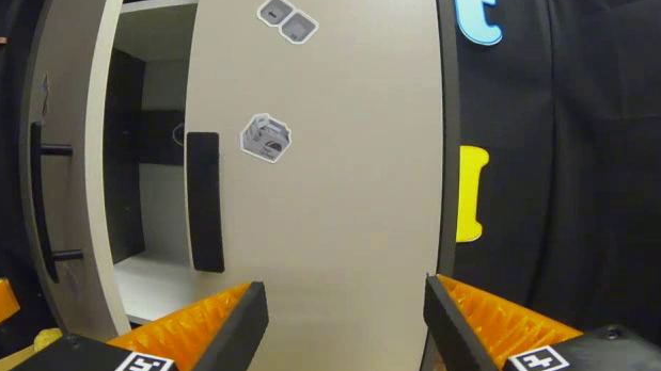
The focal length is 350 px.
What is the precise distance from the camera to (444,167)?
30.0cm

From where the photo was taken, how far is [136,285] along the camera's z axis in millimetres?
475

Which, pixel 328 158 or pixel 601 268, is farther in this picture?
pixel 601 268

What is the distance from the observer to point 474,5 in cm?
87.8

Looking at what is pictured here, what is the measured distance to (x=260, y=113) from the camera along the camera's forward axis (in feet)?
0.981

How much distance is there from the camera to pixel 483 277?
100.4 centimetres

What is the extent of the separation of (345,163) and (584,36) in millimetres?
1045

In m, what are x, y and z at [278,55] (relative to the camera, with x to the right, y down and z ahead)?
(-0.049, -0.134, 0.291)

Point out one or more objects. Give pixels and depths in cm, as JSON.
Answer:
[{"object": "shelf", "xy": [155, 4], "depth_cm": 32.5}]

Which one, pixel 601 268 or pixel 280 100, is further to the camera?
pixel 601 268

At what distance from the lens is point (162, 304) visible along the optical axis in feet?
1.413

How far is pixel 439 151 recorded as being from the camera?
0.298 metres

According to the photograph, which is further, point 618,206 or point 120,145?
point 618,206

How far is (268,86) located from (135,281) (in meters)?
0.437

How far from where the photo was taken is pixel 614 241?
0.720m

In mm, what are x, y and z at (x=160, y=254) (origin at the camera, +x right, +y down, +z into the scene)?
(-339, 170, 623)

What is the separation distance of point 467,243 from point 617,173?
1.701 ft

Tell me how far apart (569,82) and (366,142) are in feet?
3.227
